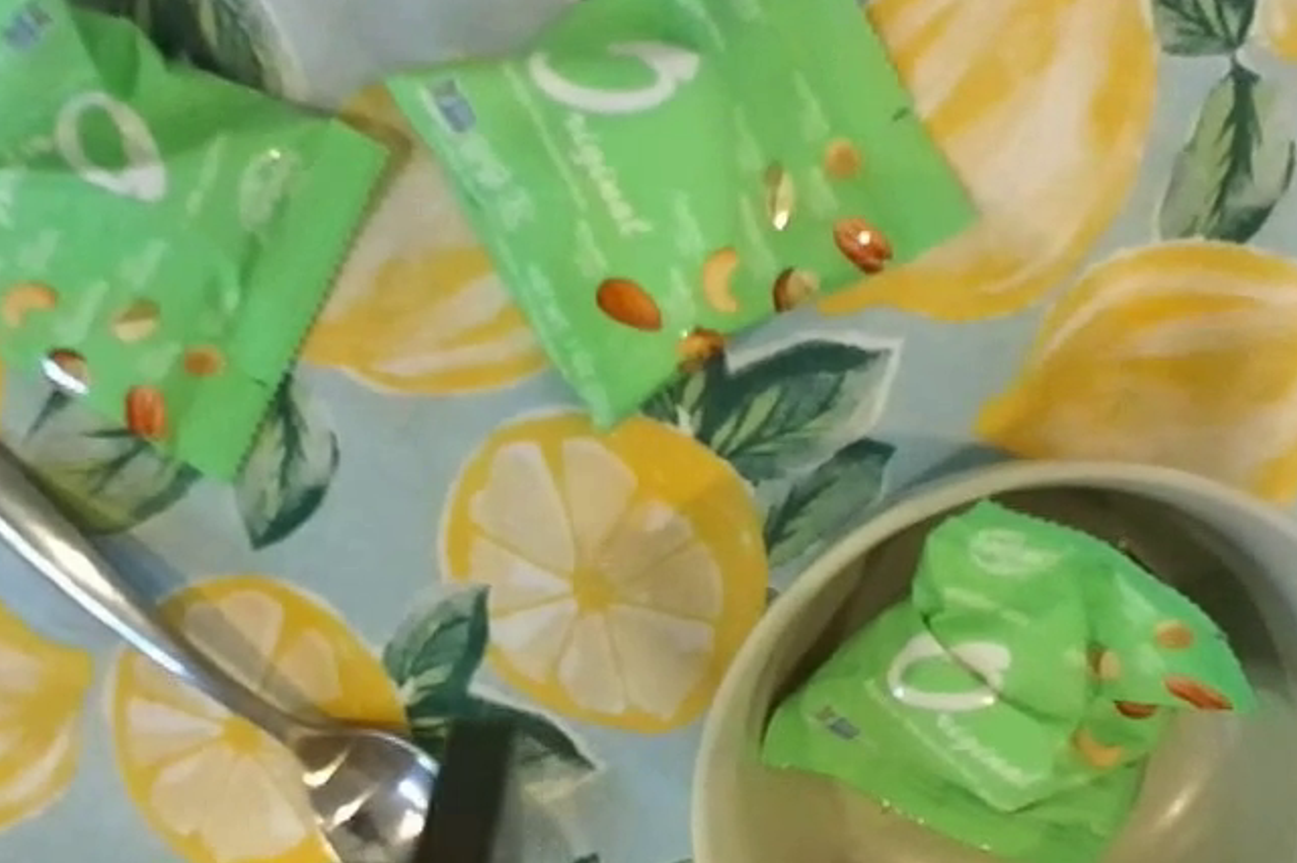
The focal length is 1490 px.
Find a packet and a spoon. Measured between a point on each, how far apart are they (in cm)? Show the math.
Packet: at (75, 191), depth ≈ 29.8 cm
Spoon: at (371, 772), depth ≈ 35.9 cm
Difference in the image plane ≈ 13.3 cm
Depth difference = 35.9 - 29.8 = 6.1 cm
Total distance = √(difference in the image plane² + depth difference²) = √(13.3² + 6.1²) = 14.6 cm
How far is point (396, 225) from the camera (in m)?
0.32
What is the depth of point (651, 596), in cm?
34.6
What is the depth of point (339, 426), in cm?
33.6
